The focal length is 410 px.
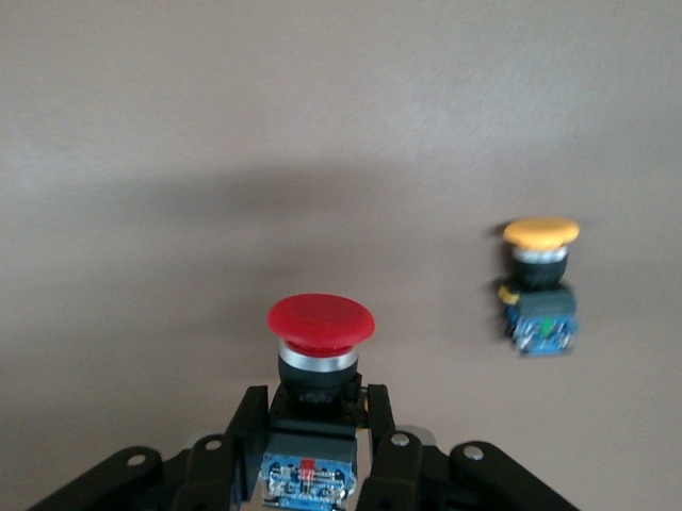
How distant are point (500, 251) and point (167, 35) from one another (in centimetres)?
23.6

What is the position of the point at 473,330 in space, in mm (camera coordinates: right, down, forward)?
(85, 48, 270)

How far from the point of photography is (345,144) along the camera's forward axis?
0.805ft

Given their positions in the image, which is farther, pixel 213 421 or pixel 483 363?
pixel 213 421

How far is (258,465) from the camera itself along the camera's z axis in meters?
0.14

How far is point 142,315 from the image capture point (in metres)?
0.28

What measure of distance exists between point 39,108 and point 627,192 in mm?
358

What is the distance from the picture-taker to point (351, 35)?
0.755 ft

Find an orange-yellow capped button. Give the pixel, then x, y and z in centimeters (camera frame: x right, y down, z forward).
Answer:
[540,289], at (11.3, 1.8, 23.5)

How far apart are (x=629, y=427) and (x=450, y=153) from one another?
0.740ft

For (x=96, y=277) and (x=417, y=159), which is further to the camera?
(x=96, y=277)

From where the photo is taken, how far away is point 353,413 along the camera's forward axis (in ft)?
0.49

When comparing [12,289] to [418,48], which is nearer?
[418,48]

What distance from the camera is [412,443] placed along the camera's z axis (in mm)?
115

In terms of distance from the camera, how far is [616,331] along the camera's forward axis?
0.26 metres

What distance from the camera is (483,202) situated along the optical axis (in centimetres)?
24.9

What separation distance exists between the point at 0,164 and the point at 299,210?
0.637 feet

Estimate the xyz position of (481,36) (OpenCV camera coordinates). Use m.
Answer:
(0.076, -0.122, 0.226)
